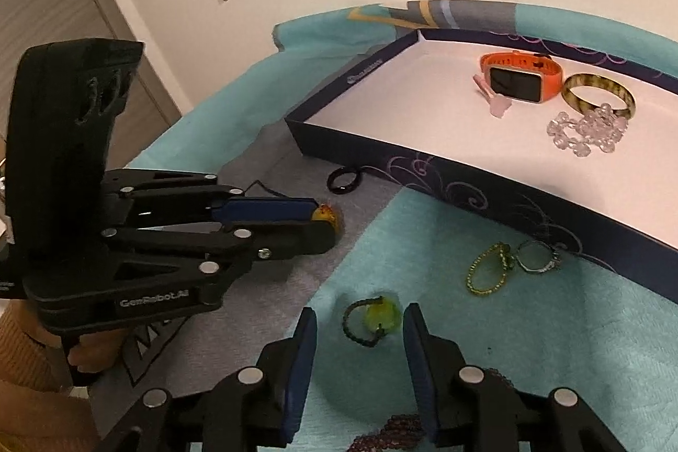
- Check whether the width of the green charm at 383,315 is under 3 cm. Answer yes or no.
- yes
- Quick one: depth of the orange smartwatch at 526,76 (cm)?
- 18.4 cm
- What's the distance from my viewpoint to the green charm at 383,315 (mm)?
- 132 mm
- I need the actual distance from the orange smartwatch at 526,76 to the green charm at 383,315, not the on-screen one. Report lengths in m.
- 0.188 m
